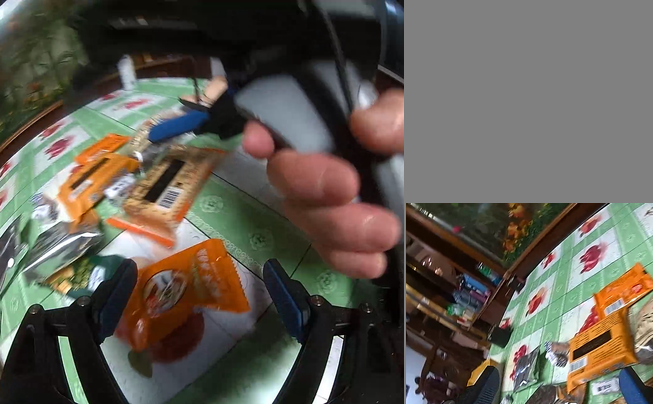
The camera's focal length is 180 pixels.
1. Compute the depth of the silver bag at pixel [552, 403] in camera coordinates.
7.3 inches
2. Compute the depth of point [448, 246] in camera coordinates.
66.1 inches
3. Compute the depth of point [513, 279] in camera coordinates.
28.7 inches
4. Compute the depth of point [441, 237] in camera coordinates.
58.6 inches
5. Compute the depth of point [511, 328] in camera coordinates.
22.5 inches
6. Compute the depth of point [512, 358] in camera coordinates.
17.4 inches
